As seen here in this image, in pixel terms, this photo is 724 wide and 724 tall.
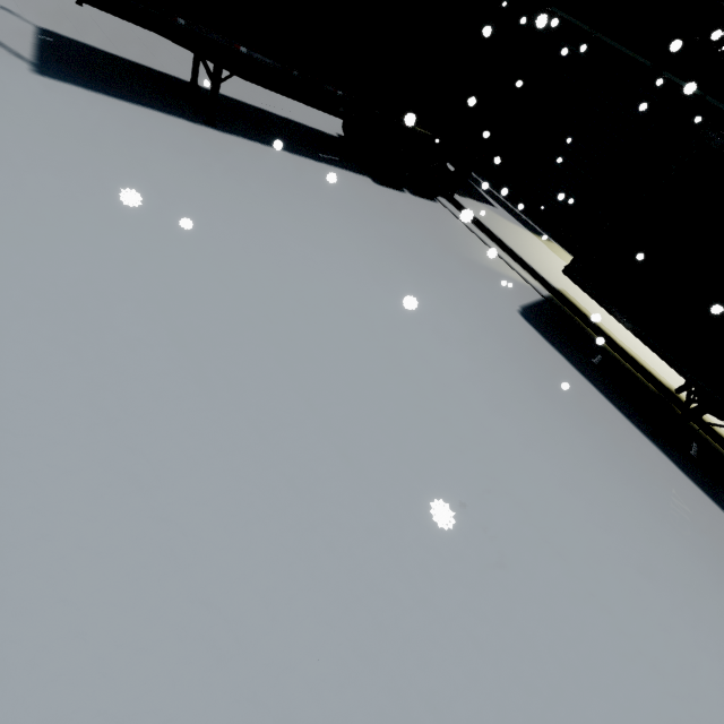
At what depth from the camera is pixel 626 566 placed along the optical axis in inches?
176

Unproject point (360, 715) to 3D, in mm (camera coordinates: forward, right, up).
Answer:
(2436, -11, -2378)

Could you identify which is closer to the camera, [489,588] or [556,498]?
[489,588]

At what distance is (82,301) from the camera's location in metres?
3.46

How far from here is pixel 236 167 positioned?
656 centimetres

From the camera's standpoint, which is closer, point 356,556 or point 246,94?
point 356,556

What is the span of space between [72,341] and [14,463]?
45.0 inches

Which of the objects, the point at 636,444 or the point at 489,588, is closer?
the point at 489,588

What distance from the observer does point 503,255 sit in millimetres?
10031

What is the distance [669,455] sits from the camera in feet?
22.7

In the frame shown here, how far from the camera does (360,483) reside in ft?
11.7

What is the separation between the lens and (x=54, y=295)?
338cm

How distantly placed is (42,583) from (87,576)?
0.72ft

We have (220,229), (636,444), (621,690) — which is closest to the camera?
(621,690)

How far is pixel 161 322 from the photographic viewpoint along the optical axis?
12.2ft

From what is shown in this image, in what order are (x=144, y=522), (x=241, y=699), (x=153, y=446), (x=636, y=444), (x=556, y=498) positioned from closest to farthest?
(x=241, y=699) → (x=144, y=522) → (x=153, y=446) → (x=556, y=498) → (x=636, y=444)

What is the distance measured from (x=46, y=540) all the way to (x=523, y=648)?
3832 mm

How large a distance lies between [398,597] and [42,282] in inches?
170

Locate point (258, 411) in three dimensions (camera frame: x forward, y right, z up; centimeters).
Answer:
(357, -102, -49)

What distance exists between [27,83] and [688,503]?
12.3 meters

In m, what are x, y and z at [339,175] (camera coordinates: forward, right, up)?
(8.55, -0.52, 4.40)

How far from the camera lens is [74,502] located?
2475 mm

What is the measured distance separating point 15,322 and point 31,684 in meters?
2.63
